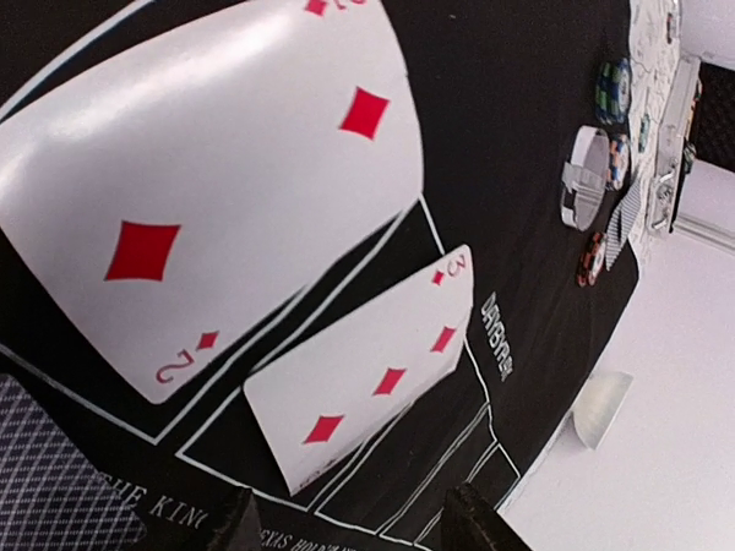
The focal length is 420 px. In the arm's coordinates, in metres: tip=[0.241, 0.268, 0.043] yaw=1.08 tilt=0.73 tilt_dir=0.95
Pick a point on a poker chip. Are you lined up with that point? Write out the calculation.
Poker chip: pixel (592, 260)
Where the gripper would land, going straight down: (285, 443)
Error right in the picture ~ 0.243 m
Error up in the picture ~ -0.021 m (as if seen from straight overhead; perspective puts the point's pixel above the landing spot)
Picture right, in the arm's axes = (cos(yaw), sin(yaw)) = (cos(1.08), sin(1.08)) = (0.471, 0.882)
Picture up, in the arm's axes = (-sin(yaw), cos(yaw)) = (-0.882, 0.471)
Move = error right * picture right + error up * picture up = 0.243 * (0.471, 0.882) + (-0.021) * (-0.882, 0.471) = (0.133, 0.204) m
New position = tip + move = (0.241, 0.268) + (0.133, 0.204) = (0.374, 0.472) m
Length of the move = sqrt(0.133**2 + 0.204**2) = 0.244 m
Lined up (within 0.02 m)? 0.244 >= 0.02, so no
